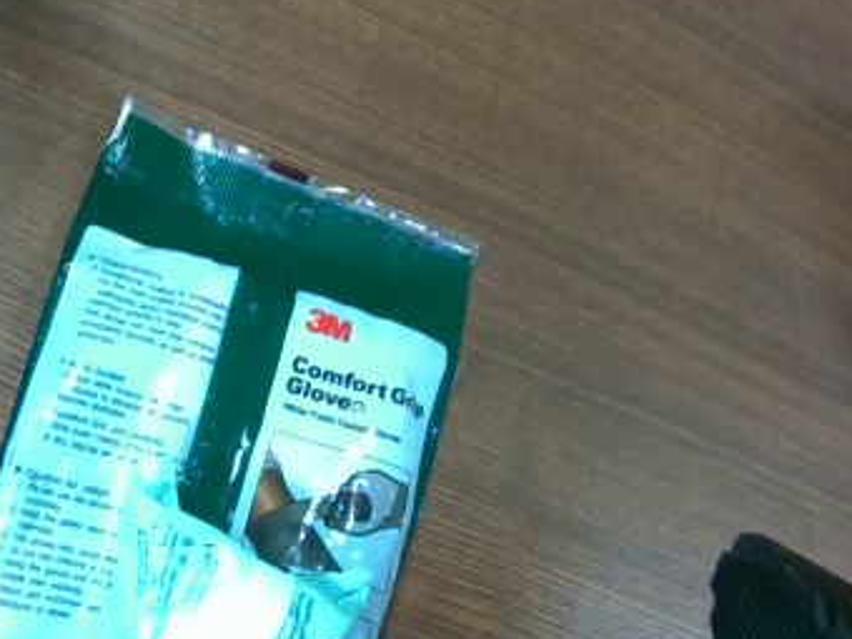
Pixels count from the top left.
Query: Sideways distance, fingertips to the green packet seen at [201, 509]? I need it in m. Count right as positive.
Result: -0.032
Query: After going 0.2 m forward, am I still short of the green packet?
Result: No
